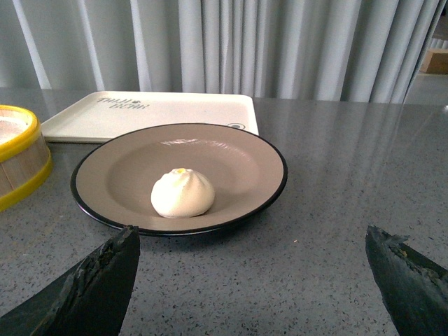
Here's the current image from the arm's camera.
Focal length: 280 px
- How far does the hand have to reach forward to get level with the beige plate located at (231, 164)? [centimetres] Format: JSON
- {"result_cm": 23.5}
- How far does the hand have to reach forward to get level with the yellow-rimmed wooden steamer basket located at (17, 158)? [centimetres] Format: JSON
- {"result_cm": 20.3}
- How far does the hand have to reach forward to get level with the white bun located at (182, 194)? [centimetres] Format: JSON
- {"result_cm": 12.0}
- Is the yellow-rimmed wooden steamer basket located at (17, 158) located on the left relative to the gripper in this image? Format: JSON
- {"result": true}
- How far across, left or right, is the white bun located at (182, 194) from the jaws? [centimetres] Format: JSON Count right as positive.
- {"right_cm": -4.3}
